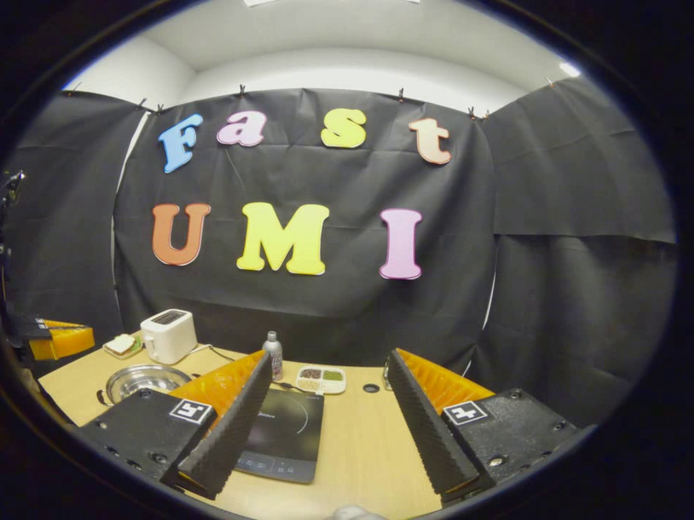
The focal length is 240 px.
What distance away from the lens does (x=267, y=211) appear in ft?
2.738

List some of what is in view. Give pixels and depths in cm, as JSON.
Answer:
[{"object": "induction cooktop", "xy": [288, 432], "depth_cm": 35.4}, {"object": "toaster", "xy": [168, 336], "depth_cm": 56.2}]

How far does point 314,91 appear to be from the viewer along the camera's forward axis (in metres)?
0.888

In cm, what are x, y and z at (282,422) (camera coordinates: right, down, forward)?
(-13.6, 41.2, 38.7)

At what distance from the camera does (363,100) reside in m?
0.920

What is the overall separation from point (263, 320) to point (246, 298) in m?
0.115

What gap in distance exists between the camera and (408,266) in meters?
0.838

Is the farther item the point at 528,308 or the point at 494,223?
the point at 494,223

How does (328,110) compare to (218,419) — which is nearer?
(218,419)

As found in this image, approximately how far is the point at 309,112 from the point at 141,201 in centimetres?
94.7

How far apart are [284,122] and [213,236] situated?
0.663m

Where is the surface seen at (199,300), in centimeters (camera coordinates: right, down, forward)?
(-59.9, 18.7, 80.2)

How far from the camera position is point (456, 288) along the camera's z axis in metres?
0.844

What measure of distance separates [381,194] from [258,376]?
858 mm

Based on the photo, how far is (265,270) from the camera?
0.826 m

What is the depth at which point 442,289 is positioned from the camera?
0.855 metres

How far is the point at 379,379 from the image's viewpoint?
685mm

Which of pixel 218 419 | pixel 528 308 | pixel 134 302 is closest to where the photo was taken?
pixel 218 419
